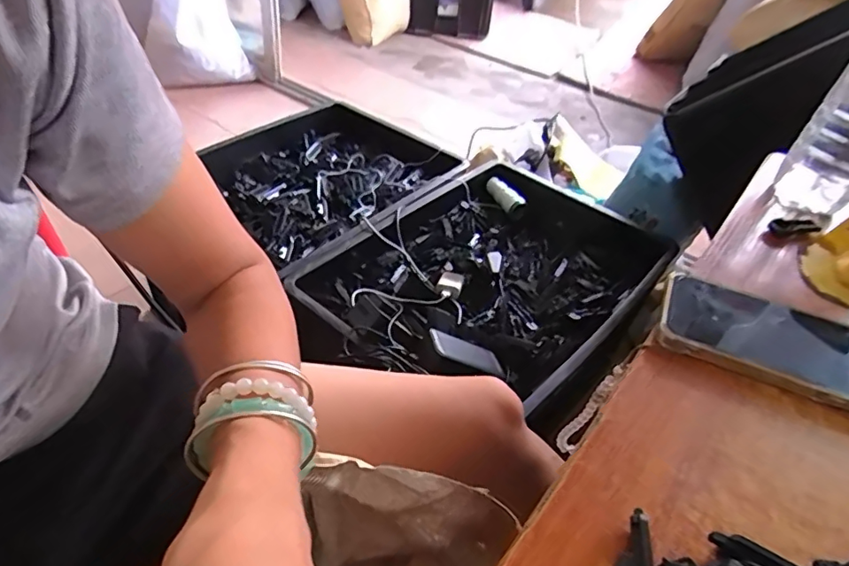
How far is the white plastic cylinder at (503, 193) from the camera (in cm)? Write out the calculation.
Opposite edges: (488, 179), (522, 207)
Physical size ≈ 9.0 cm
Size in pixels = √((522 - 488)² + (207 - 179)²) = 44 px
Focal length ≈ 530 px
Depth = focal length · physical size / size in pixels = 530 · 9.0 / 44 = 108.4 cm
